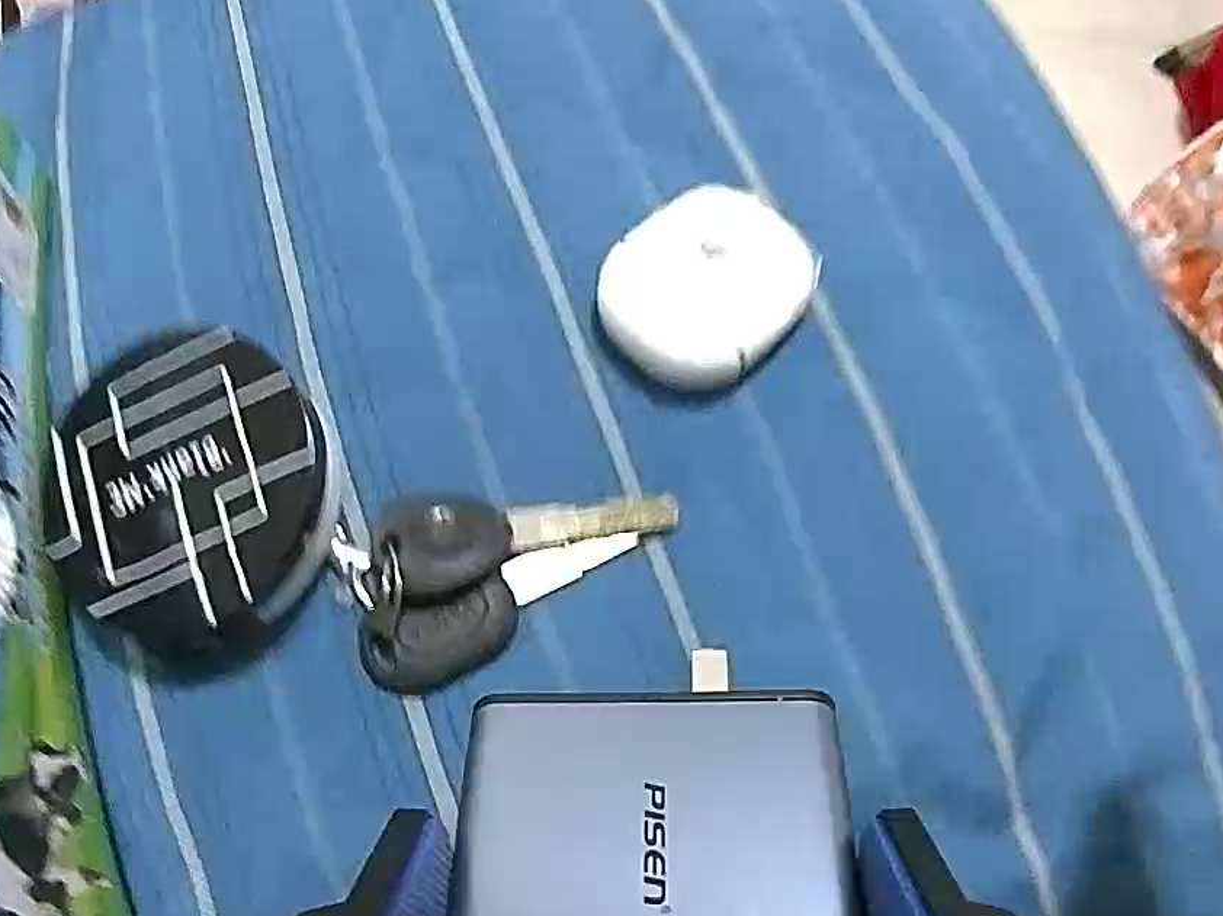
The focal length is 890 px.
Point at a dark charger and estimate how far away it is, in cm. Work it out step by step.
Position in the image: (655, 897)
Edge pixels: (452, 889), (856, 881)
Apparent size = √((856 - 452)² + (889 - 881)²) = 404 px
Physical size ≈ 5.2 cm
Depth = focal length · physical size / apparent size = 890 · 5.2 / 404 = 11.5 cm
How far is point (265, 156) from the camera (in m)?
0.224
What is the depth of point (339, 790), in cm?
19.7
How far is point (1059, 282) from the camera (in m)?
0.242
